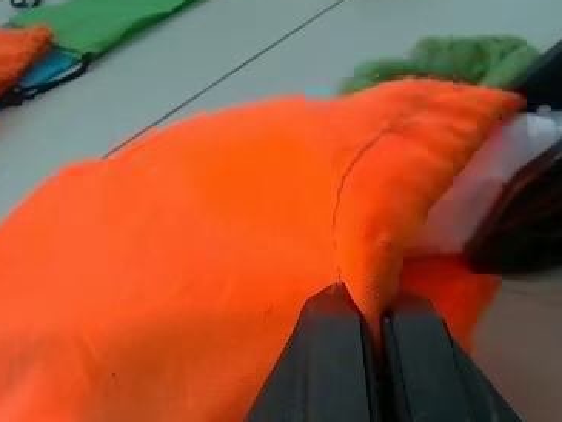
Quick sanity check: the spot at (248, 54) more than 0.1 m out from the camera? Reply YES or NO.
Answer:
YES
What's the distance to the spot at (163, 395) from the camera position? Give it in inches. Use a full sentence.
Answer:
In this image, the depth of the spot at (163, 395) is roughly 4.4 in.
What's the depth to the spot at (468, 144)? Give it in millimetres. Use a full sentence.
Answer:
From the lens, the spot at (468, 144) is about 119 mm away.
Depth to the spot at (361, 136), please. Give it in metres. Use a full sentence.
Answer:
The z-distance from the camera to the spot at (361, 136) is 0.121 m.
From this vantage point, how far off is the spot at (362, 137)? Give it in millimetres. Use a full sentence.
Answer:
Measured from the camera, the spot at (362, 137) is 120 mm away.
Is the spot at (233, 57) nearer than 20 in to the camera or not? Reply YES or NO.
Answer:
YES
